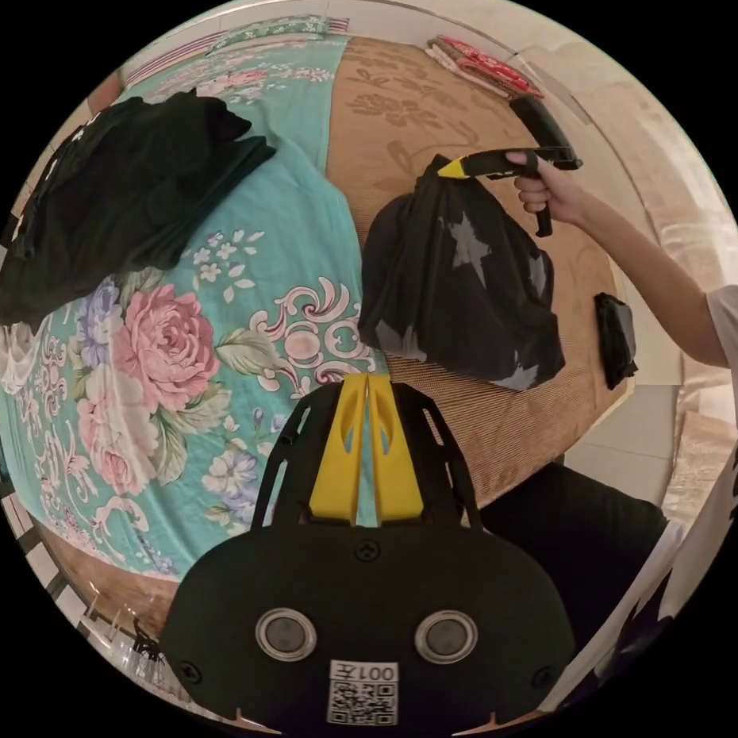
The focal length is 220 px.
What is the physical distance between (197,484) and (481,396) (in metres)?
0.30

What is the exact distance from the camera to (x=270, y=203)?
177 mm

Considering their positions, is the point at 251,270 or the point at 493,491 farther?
the point at 493,491

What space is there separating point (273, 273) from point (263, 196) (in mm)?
97

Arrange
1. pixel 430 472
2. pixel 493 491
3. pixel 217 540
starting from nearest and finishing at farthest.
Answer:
pixel 430 472 < pixel 217 540 < pixel 493 491

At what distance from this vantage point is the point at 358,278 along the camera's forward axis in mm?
195

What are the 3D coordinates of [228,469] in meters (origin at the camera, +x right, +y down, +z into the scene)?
(-0.119, 0.083, 0.155)

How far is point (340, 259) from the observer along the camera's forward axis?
0.19 metres

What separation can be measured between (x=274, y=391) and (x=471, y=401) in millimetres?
196

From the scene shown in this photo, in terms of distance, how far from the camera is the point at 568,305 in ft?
1.00

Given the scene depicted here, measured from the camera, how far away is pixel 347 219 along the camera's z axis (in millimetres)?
185

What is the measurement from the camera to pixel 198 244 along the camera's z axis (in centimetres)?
15.8

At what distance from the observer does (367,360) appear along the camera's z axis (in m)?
0.19

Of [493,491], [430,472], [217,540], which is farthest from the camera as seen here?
[493,491]

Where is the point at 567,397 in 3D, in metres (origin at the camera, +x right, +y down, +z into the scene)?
(0.334, 0.043, 0.286)

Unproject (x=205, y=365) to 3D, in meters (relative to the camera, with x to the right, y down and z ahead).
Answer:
(-0.136, -0.004, 0.157)

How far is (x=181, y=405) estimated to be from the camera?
0.15m

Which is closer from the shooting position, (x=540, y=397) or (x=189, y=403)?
(x=189, y=403)

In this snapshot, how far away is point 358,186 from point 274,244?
12.0cm

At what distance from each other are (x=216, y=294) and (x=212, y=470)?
0.15 meters

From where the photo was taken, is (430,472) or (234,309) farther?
(234,309)

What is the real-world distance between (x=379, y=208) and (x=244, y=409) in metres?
0.24

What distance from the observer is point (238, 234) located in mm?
169
